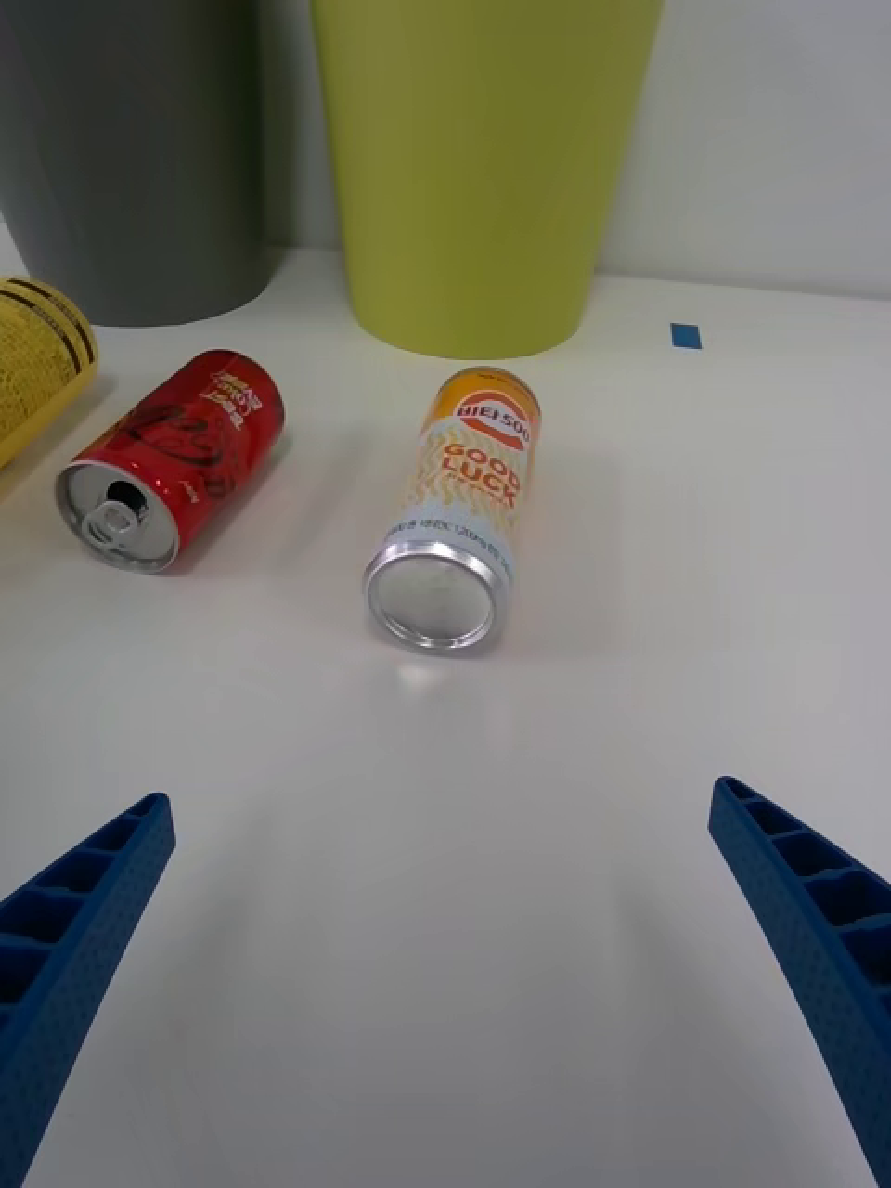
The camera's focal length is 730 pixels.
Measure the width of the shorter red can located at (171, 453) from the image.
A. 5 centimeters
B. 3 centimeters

A. 5 centimeters

